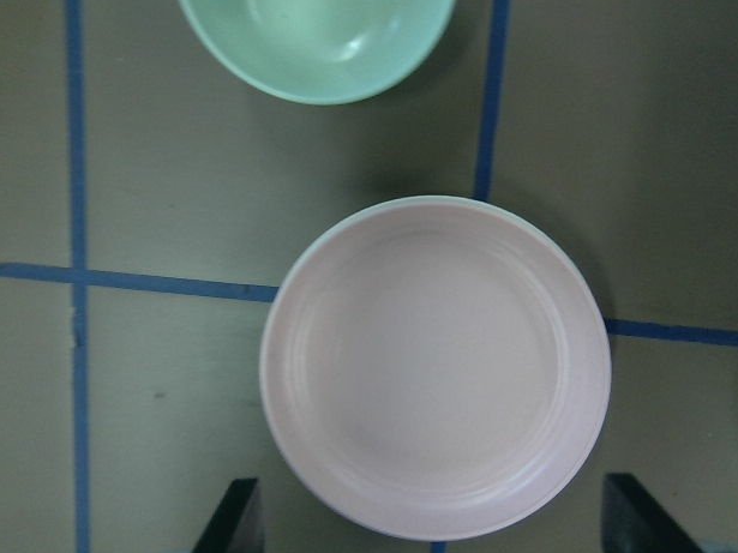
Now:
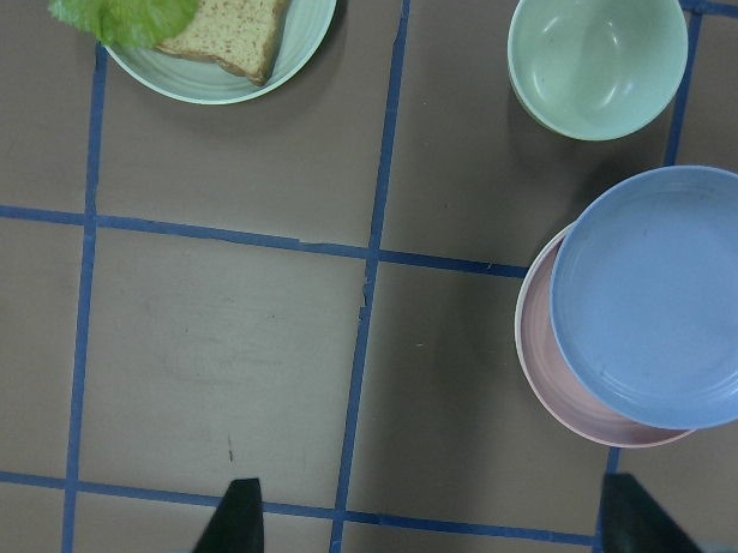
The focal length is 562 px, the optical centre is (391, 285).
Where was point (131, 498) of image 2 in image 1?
out of view
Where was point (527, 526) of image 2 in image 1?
out of view
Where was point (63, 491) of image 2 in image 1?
out of view
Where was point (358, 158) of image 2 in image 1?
[37, 143]
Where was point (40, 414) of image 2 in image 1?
out of view
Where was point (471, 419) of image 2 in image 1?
hidden
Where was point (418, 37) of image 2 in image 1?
out of view
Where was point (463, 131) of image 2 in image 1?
[182, 98]
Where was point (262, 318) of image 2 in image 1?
out of view
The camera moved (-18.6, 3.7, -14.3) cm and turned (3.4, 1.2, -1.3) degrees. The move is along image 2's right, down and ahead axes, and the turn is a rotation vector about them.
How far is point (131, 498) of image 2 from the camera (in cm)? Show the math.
In image 1: out of view, so can't triangulate
Depth ≈ 51.7 cm
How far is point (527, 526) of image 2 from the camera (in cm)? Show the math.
In image 1: out of view, so can't triangulate
Depth ≈ 52.9 cm
